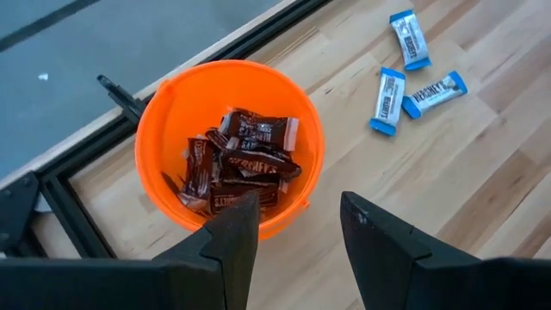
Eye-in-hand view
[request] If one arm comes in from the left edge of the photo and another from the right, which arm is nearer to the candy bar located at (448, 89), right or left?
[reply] right
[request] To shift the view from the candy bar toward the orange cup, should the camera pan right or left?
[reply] left
